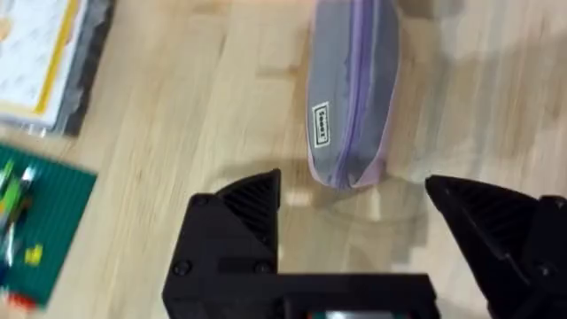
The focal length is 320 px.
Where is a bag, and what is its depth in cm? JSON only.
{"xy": [355, 42], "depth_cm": 26.1}
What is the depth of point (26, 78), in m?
0.341
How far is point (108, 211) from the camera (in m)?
0.359
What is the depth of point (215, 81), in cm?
36.5
